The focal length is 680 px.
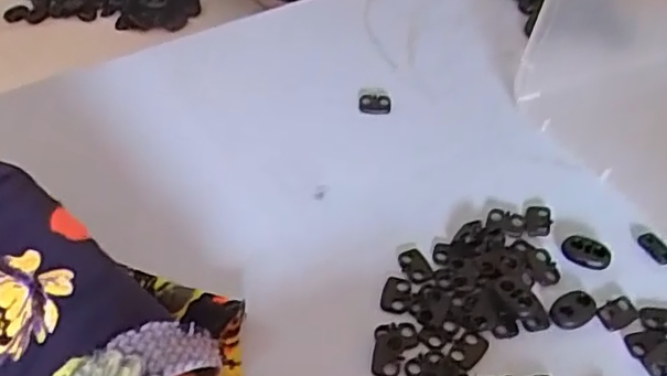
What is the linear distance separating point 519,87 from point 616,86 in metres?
0.064

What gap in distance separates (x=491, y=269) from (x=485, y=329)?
0.109 ft

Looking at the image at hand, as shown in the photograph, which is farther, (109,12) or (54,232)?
(109,12)

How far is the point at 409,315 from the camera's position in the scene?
29.6cm

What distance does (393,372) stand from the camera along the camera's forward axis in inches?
11.02

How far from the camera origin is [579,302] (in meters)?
0.299

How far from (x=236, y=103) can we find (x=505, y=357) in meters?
0.199

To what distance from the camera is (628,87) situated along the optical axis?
0.401 meters

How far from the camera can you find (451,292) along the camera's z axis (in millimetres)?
303

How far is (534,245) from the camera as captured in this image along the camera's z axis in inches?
12.78

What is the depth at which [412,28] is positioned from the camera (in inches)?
17.94

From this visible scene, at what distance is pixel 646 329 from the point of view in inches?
11.60

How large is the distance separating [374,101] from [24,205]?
0.201m

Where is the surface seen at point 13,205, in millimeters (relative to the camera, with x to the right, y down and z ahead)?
(-123, 7, 260)

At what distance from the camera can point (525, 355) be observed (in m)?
0.285

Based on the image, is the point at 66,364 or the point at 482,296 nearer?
the point at 66,364

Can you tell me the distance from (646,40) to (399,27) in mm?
153

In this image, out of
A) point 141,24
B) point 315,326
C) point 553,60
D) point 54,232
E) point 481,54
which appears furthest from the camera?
point 141,24

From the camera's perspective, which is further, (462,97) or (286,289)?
(462,97)

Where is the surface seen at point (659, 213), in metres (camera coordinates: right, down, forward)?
(0.166, 0.013, 0.345)

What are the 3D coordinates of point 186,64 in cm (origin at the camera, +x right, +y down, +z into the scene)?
(-8.7, -7.3, 40.4)

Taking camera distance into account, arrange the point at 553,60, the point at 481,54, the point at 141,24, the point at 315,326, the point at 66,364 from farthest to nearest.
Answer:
the point at 141,24
the point at 481,54
the point at 553,60
the point at 315,326
the point at 66,364

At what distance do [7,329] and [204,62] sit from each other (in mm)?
214
